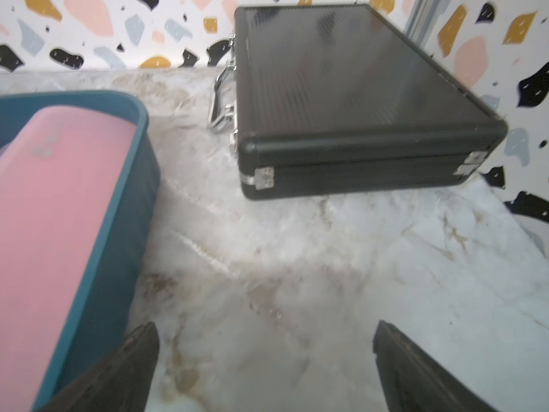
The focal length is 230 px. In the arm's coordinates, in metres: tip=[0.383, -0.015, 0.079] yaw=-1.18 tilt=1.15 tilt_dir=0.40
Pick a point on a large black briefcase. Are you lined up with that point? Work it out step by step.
Large black briefcase: at (351, 115)
Where the gripper would land, going straight down: (268, 360)
Gap right in the picture ≈ 0.063 m
Gap up in the picture ≈ 0.142 m
Picture right, in the arm's axes = (cos(yaw), sin(yaw)) = (cos(-1.18), sin(-1.18)) = (0.381, -0.925)
Picture up, in the arm's axes = (-sin(yaw), cos(yaw)) = (0.925, 0.381)
Move = gap right · picture right + gap up · picture up = 0.063 · (0.381, -0.925) + 0.142 · (0.925, 0.381) = (0.155, -0.004) m
New position = tip + move = (0.383, -0.015) + (0.155, -0.004) = (0.538, -0.019) m
Length of the move = √(0.155² + (-0.004)²) = 0.155 m
Lined up (within 0.02 m)? 0.155 ≥ 0.02, so no
